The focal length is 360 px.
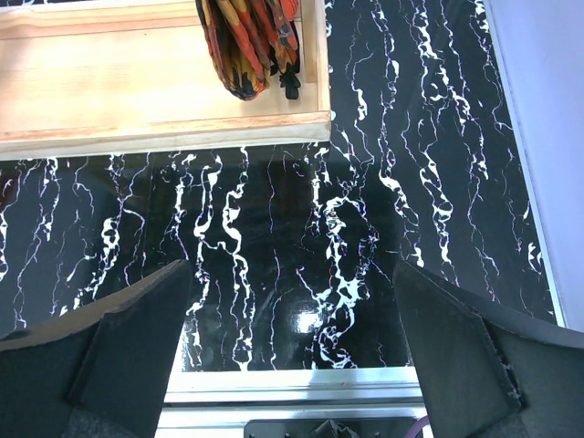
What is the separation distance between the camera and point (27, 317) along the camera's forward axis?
46.2cm

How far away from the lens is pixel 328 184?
48.6 centimetres

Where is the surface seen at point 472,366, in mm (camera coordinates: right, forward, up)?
(43, 85, -35)

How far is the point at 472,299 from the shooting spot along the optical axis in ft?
0.324

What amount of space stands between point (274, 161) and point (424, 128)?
217mm

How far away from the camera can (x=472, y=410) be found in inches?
3.38

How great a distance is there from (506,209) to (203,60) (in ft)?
1.594

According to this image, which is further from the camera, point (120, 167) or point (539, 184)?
point (120, 167)

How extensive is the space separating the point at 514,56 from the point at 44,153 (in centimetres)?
70.0

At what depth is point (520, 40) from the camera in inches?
19.84

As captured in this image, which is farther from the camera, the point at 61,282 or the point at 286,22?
the point at 61,282

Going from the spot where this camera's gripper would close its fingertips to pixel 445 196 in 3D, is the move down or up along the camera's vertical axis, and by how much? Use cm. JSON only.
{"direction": "up", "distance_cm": 5.4}

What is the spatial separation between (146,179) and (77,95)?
0.622ft

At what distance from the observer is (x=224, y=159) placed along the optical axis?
507 millimetres

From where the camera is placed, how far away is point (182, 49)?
1.832ft

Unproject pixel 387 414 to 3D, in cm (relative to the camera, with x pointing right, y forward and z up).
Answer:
(10.4, 40.3, -21.8)

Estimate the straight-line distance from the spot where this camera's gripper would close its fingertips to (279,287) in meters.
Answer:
0.310

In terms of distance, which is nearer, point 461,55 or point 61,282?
point 61,282

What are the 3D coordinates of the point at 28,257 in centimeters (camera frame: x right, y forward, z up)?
(-36.6, 48.4, -4.8)

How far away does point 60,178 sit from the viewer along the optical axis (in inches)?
20.29

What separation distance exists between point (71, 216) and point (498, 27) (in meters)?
0.689

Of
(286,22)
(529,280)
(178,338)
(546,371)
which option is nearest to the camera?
(546,371)

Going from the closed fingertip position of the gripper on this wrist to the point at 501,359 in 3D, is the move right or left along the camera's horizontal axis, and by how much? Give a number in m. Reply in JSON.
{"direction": "right", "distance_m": 0.045}

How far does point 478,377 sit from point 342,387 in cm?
36.8

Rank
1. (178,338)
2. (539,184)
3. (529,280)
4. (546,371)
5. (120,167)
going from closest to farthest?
1. (546,371)
2. (178,338)
3. (529,280)
4. (539,184)
5. (120,167)

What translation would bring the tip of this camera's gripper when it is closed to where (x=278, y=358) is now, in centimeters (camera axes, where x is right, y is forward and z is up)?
(-1.8, 28.0, -14.3)

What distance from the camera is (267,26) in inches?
13.24
